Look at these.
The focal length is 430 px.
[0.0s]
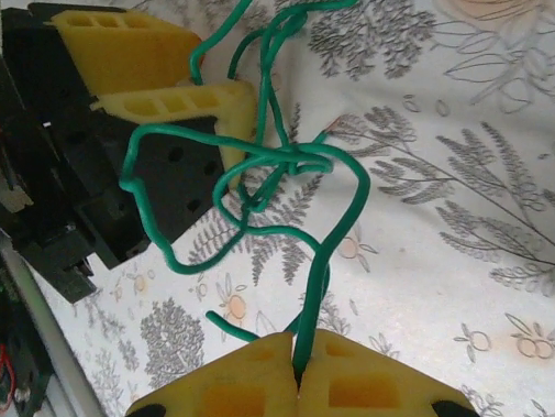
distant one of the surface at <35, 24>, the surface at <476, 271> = The surface at <35, 24>.
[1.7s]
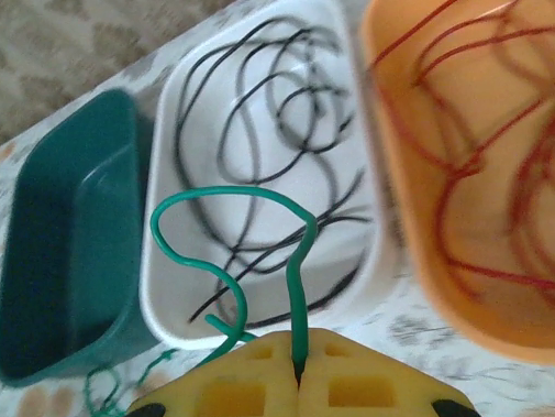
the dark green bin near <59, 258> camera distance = 16.6in.
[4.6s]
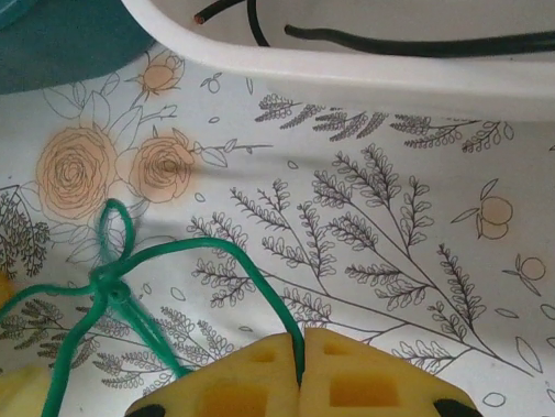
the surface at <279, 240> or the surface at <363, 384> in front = The surface at <363, 384>.
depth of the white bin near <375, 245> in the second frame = 8.1in.
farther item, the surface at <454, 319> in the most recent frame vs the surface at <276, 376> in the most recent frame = The surface at <454, 319> in the most recent frame.
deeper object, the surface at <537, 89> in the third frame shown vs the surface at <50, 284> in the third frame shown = The surface at <50, 284> in the third frame shown.
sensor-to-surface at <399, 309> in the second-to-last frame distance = 10.0in.
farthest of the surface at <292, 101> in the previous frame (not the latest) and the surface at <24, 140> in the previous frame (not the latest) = The surface at <24, 140> in the previous frame (not the latest).
